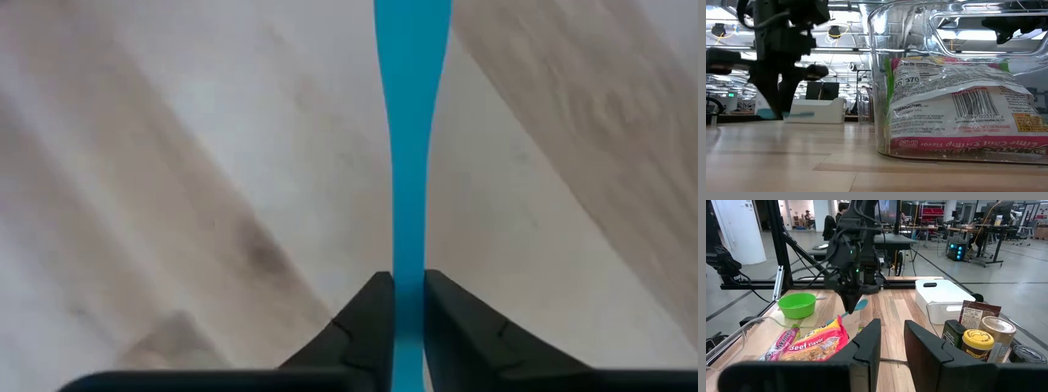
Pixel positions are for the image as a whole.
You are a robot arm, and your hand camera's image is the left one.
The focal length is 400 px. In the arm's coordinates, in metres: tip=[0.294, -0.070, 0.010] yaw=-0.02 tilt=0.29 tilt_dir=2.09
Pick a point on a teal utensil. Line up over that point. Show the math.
Teal utensil: pixel (408, 180)
Going straight down, the gripper lands at: (416, 270)
Error right in the image ~ -0.001 m
Error up in the image ~ 0.030 m
Image right, in the arm's axes = (cos(yaw), sin(yaw)) = (cos(-0.02), sin(-0.02)) = (1.000, -0.020)
Image up, in the arm's axes = (-sin(yaw), cos(yaw)) = (0.020, 1.000)
Move = error right * image right + error up * image up = -0.001 * (1.000, -0.020) + 0.030 * (0.020, 1.000) = (0.000, 0.030) m
Goal = tip + move = (0.294, -0.070) + (0.000, 0.030) = (0.294, -0.040) m
Distance to move = sqrt(0.000**2 + 0.030**2) = 0.030 m
Lined up before the move (within 0.02 m)? 0.030 >= 0.02, so no
